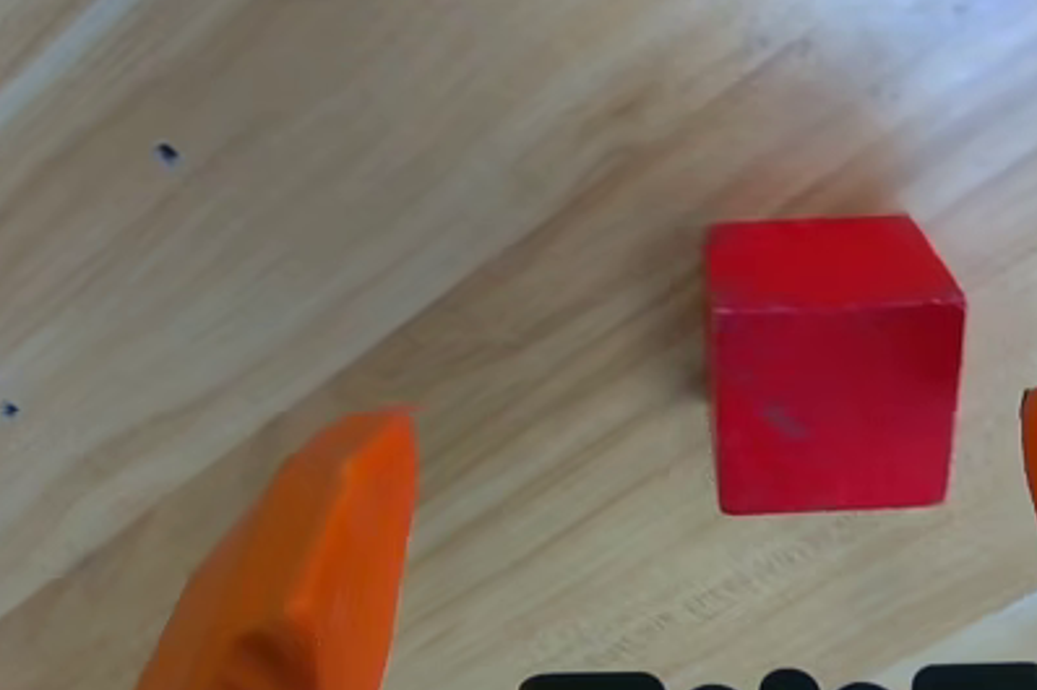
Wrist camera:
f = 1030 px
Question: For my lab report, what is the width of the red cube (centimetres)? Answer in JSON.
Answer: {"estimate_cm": 4.1}

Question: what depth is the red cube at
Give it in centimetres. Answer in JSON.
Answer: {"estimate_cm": 16.6}

